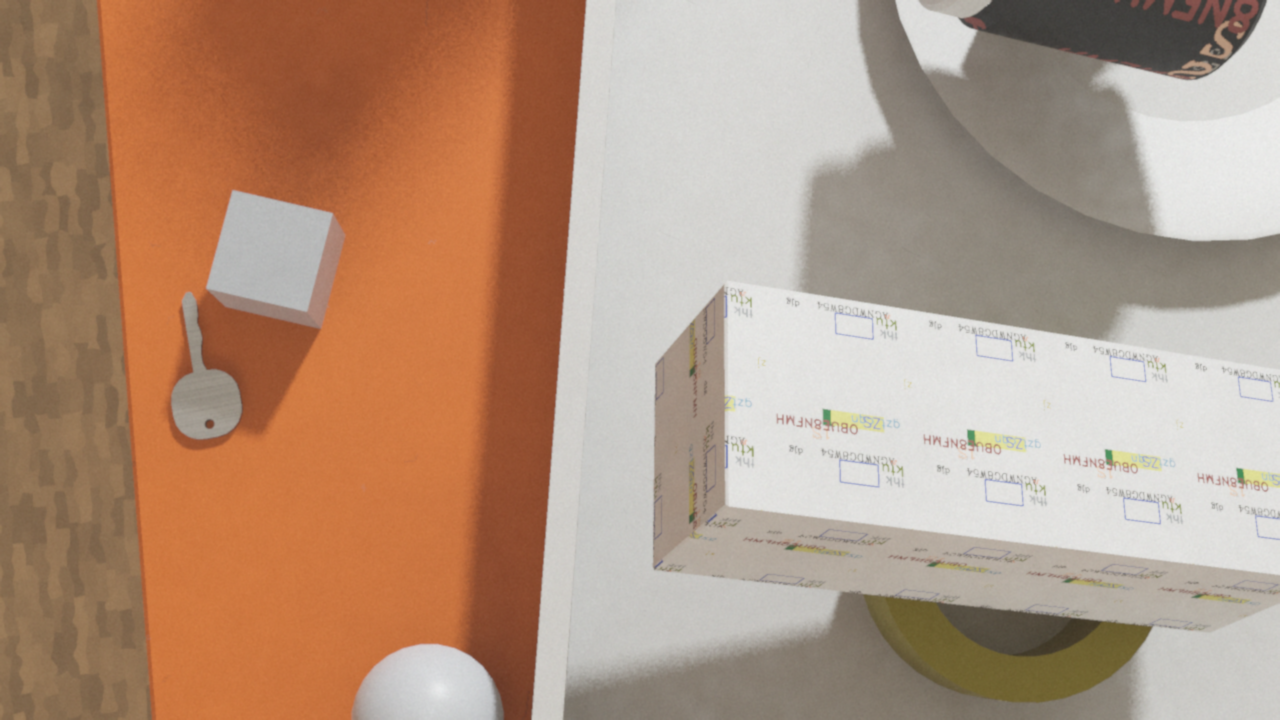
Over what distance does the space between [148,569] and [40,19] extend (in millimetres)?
803

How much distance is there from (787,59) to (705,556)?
0.25 m

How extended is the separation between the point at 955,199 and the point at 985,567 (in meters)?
0.20

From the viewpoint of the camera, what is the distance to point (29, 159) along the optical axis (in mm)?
1390

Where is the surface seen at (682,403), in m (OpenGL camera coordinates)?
(0.014, -0.014, -0.610)

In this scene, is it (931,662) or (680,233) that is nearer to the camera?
(931,662)

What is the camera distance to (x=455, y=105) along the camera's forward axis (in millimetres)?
760

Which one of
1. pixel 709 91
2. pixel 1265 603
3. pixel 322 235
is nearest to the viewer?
pixel 1265 603

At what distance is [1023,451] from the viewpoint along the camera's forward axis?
597 mm

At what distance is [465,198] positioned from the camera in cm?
75.4

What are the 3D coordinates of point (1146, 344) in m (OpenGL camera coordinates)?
(0.205, 0.006, -0.751)

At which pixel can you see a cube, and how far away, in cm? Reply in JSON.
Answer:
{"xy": [276, 259], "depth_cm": 70.8}

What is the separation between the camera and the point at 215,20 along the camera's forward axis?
2.499ft

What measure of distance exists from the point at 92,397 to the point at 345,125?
2.237 ft

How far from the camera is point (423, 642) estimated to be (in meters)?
0.73

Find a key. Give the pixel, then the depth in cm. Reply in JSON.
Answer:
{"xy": [204, 389], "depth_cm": 73.5}

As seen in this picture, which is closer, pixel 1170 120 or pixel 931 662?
pixel 931 662

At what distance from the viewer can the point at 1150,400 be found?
24.46 inches

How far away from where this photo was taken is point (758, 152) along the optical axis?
758 millimetres
